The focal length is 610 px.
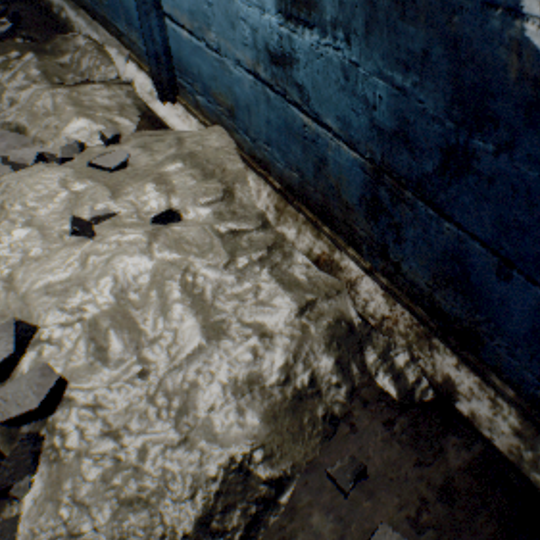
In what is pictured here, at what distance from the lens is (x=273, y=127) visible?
2.40 m

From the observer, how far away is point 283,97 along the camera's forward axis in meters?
2.21

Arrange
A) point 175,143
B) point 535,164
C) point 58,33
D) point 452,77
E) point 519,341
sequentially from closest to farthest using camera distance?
1. point 535,164
2. point 452,77
3. point 519,341
4. point 175,143
5. point 58,33

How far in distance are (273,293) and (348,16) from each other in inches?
41.7

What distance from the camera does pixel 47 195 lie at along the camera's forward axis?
2.75m

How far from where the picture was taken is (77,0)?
4132mm

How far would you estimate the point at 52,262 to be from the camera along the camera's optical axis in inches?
96.6

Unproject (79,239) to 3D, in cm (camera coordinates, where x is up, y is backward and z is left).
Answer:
(14, -257, 72)

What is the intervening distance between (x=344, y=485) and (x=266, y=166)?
52.1 inches

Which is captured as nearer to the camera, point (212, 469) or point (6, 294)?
point (212, 469)

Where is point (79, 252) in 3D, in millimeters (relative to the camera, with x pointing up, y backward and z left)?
(86, -2439, 678)

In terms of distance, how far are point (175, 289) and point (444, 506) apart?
1115 millimetres

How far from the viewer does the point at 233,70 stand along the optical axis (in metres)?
2.48

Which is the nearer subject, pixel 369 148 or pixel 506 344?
pixel 506 344

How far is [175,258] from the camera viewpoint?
7.83ft

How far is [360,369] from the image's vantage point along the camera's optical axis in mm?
2122

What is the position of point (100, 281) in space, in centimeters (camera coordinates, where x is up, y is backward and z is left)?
(-2, -232, 57)

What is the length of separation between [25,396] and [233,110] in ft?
4.35

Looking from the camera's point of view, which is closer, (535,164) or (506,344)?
(535,164)

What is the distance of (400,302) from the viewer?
2108 millimetres

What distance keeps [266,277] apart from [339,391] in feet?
1.81

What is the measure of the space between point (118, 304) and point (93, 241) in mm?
338

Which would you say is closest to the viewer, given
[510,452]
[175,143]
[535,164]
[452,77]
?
[535,164]
